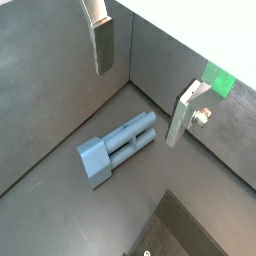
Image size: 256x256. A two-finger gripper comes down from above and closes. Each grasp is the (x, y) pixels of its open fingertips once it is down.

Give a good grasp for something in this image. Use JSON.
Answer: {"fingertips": [[78, 169], [110, 147]]}

